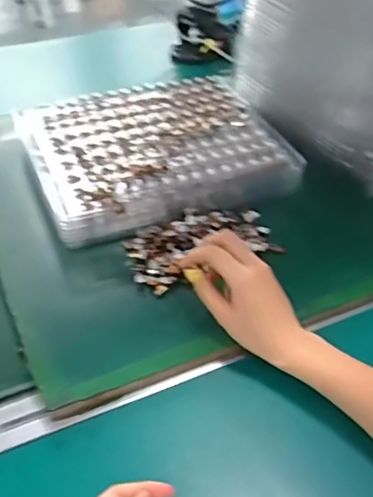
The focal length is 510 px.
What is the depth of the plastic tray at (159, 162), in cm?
61.3
